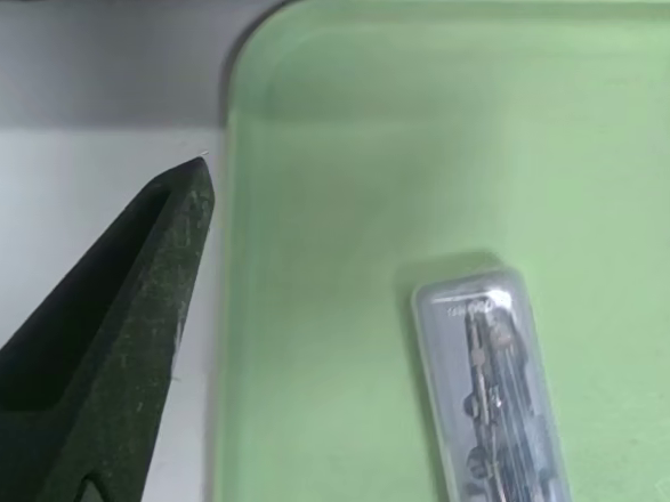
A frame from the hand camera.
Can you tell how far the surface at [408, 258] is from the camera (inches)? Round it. Depth: 10 in.
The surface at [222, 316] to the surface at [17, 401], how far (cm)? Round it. Straight line: 17 cm.
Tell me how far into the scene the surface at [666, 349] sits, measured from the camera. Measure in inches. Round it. 9 in or so.
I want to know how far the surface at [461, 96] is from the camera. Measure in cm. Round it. 25 cm.
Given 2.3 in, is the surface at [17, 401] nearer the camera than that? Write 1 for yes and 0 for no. 0
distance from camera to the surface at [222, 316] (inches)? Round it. Somewhere near 10 in.
